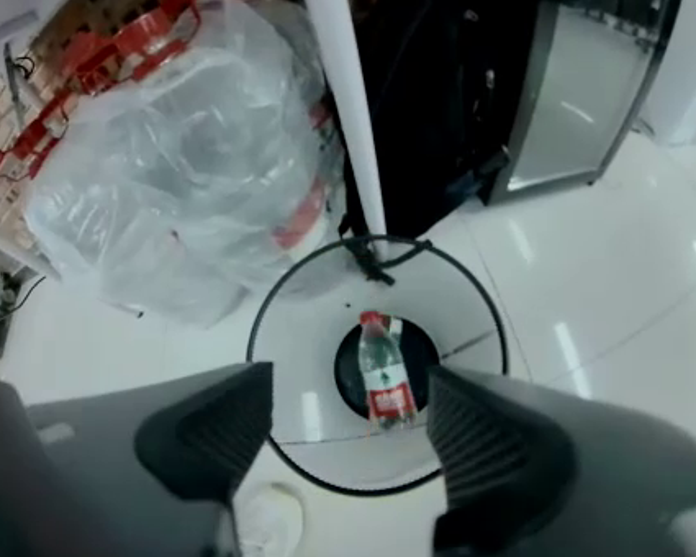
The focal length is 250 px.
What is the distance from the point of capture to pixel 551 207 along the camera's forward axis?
462 mm

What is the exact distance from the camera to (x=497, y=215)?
0.484 meters

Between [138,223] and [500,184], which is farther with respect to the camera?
[500,184]

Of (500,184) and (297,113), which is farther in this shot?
(500,184)

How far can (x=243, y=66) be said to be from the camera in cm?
15.4

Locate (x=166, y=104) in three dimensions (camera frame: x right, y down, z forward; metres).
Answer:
(-0.154, -0.142, 0.148)

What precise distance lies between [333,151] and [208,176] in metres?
0.194

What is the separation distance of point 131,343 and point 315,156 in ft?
2.520

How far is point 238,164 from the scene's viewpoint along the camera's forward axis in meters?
0.215

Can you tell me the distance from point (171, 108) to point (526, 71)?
426 mm

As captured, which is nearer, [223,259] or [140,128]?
[140,128]

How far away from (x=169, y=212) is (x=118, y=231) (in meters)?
0.127

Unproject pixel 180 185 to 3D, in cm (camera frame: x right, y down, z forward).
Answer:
(-16.8, -8.9, 20.8)

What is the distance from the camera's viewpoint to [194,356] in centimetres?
54.5

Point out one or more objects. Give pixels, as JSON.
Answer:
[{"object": "clear bottle", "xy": [385, 374]}]

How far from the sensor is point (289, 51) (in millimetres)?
197

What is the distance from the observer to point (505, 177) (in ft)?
1.318

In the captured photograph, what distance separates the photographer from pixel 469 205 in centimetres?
50.1
